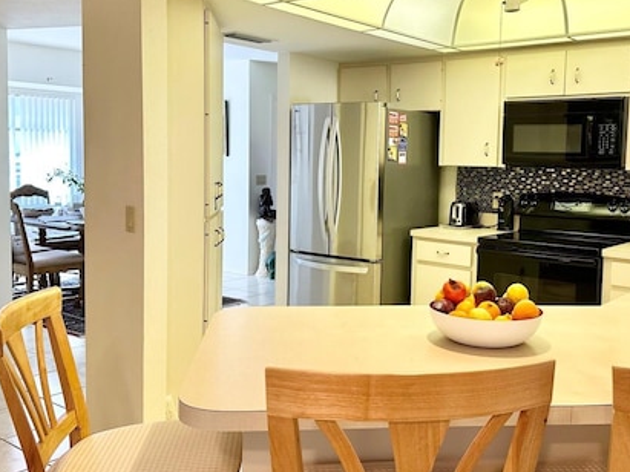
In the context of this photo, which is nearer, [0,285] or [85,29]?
[85,29]

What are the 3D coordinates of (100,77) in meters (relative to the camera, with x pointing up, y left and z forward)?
(0.66, 0.89, 2.77)

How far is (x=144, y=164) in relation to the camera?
265 cm

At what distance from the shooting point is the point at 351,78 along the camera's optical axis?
4.82m

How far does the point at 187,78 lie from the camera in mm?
2901

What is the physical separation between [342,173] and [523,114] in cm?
122

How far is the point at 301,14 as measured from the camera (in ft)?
10.5

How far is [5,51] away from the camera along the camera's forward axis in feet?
12.8

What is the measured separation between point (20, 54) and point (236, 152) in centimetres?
285

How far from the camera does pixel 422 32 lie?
375 centimetres

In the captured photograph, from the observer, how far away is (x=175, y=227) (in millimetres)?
2933

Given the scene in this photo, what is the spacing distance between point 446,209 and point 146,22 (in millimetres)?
2696

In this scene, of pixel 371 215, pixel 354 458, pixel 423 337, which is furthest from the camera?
pixel 371 215

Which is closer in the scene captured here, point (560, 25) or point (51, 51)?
point (560, 25)

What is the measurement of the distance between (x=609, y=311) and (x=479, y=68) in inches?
98.3

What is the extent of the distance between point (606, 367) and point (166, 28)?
7.02 feet

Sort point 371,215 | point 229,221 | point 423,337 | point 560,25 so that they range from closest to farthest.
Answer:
point 423,337, point 560,25, point 371,215, point 229,221

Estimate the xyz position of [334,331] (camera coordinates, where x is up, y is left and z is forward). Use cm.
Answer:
(-26, -6, 177)

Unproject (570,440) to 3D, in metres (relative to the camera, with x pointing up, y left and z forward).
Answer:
(-0.48, -0.60, 1.48)

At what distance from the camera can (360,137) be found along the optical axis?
13.7ft

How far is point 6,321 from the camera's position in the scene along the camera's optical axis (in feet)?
5.13

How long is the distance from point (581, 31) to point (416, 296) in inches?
76.2

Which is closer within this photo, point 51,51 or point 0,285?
point 0,285
